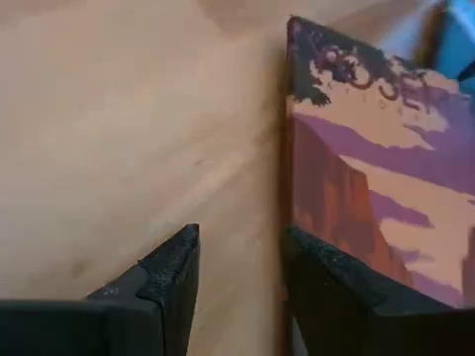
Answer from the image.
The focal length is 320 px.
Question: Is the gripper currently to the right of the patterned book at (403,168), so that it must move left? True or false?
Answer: false

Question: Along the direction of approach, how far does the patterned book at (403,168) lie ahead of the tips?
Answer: about 4.5 cm

